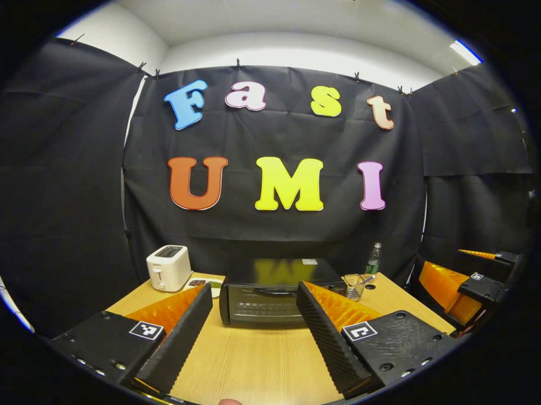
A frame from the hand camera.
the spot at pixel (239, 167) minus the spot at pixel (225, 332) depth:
48.1 centimetres
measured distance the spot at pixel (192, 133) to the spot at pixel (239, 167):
32.0 centimetres
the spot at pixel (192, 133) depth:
83.4 centimetres
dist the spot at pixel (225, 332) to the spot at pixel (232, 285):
18.0 centimetres
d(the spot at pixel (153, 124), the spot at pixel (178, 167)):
32.2 centimetres
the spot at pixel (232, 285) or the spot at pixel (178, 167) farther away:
the spot at pixel (178, 167)
